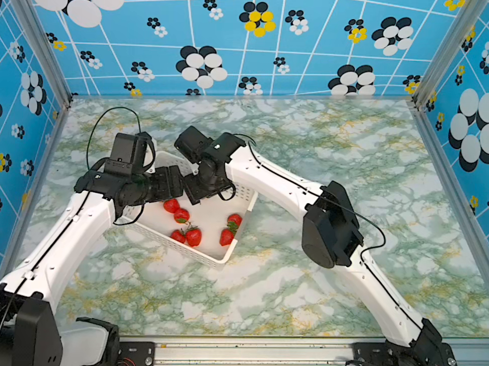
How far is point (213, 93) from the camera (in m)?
1.260
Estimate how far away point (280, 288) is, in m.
0.850
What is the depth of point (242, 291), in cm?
84.5
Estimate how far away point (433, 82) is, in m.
1.179
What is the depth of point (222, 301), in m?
0.831
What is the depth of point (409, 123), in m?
1.162
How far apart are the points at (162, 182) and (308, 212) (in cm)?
30.5
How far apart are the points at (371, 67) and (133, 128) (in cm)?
77.5
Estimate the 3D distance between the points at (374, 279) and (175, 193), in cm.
39.9
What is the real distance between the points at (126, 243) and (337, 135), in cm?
68.1
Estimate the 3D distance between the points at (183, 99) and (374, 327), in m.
0.822
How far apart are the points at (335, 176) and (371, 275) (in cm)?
43.1
